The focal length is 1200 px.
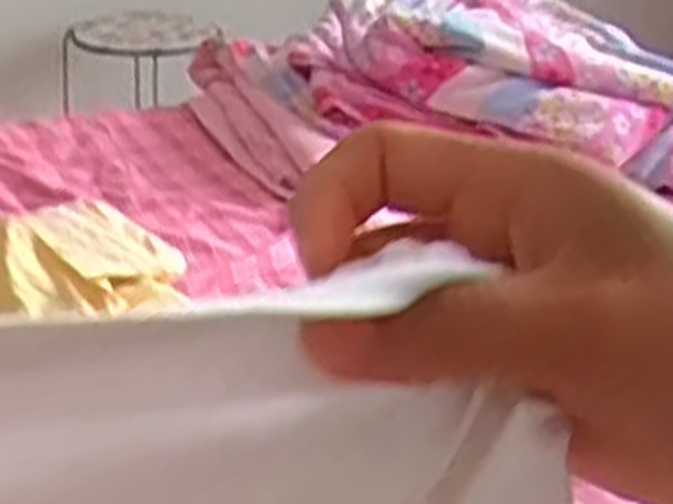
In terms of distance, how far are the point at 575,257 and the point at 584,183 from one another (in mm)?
16

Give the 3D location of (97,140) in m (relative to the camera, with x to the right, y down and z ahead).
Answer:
(-0.325, -0.152, 1.651)

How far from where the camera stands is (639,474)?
0.255m

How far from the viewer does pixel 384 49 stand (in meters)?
1.635

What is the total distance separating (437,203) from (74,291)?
2.849ft

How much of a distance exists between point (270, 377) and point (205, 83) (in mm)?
1661

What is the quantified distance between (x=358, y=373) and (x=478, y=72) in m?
1.399

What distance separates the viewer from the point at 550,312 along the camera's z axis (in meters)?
0.230

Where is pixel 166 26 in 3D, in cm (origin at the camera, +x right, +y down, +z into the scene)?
(-34.3, -45.6, 243.5)

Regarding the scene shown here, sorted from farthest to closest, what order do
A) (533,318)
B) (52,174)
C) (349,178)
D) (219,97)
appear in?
(219,97)
(52,174)
(349,178)
(533,318)

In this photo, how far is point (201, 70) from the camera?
1873mm

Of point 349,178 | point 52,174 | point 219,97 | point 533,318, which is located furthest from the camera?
point 219,97

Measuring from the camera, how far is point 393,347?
0.233m

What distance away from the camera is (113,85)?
7.659ft

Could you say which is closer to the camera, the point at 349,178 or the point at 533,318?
the point at 533,318

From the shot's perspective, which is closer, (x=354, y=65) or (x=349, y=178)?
(x=349, y=178)

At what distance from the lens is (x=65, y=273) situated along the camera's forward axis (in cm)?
111.1

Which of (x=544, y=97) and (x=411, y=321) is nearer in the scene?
(x=411, y=321)

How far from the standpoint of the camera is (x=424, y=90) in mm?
1617

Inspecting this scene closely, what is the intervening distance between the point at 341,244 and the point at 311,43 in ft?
4.845

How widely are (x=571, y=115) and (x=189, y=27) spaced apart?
1.095 metres

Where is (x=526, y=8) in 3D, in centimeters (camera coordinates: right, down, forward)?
(30.3, -38.9, 189.7)

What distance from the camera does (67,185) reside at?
1.538 metres
